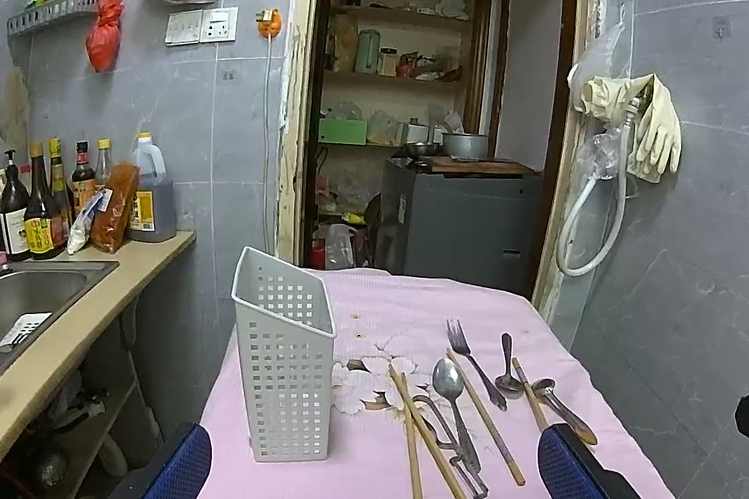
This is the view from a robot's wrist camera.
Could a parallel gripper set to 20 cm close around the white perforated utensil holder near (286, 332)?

Yes.

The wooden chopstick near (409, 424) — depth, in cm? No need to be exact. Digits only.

42

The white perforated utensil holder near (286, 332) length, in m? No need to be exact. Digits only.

0.19

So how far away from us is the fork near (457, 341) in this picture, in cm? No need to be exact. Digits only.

58

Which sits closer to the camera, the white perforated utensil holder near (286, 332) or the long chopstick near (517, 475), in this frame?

white perforated utensil holder

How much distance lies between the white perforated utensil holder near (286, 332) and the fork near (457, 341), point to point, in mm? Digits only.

338

